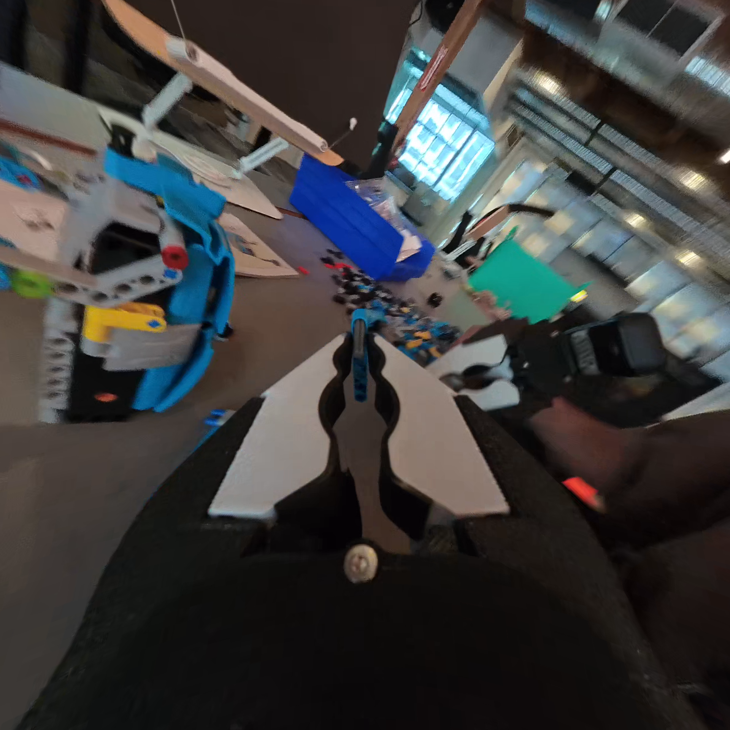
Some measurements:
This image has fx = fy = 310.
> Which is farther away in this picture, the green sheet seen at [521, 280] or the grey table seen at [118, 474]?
the green sheet
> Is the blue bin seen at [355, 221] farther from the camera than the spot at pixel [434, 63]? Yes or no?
no
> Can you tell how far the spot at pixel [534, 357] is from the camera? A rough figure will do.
roughly 282 mm
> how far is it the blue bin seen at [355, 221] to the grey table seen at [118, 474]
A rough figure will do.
roughly 556 mm
